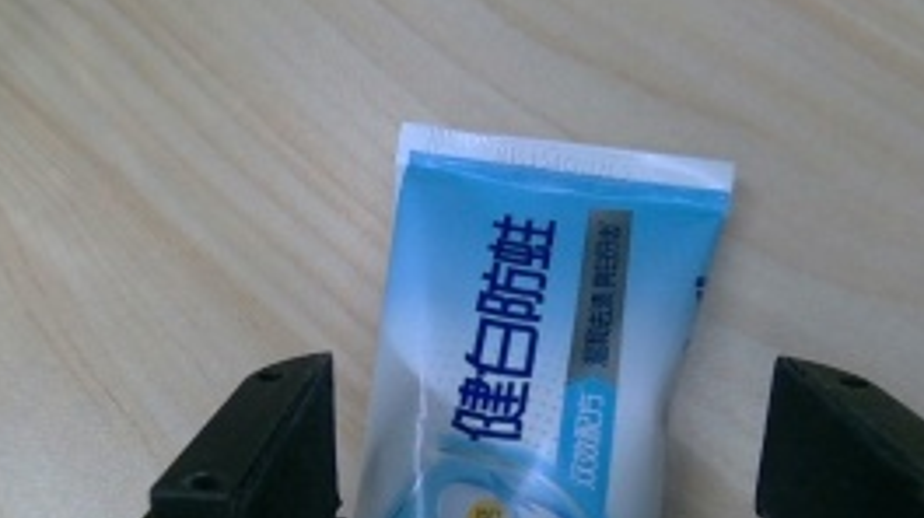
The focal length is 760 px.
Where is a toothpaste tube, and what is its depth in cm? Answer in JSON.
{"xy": [554, 236], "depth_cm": 12.7}
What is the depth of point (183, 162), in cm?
15.2
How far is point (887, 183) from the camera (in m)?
0.14
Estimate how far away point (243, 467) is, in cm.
7.1
